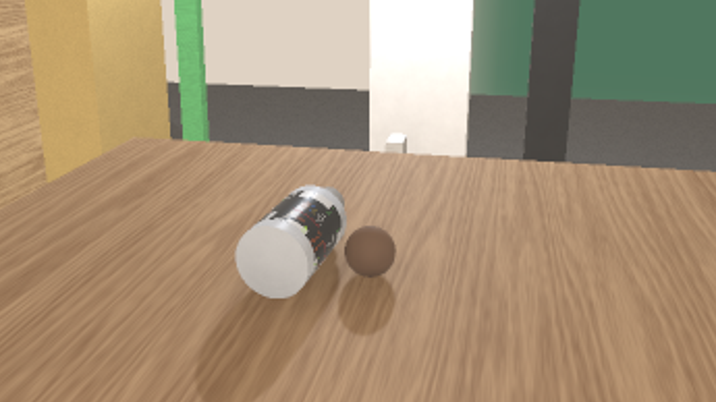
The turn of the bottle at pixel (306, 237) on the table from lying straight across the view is 74 degrees.
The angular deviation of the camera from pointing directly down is 70 degrees.
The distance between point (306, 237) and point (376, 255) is 6.3 centimetres.
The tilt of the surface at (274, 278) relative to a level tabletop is 90 degrees.
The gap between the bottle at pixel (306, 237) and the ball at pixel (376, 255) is 1.1 centimetres.
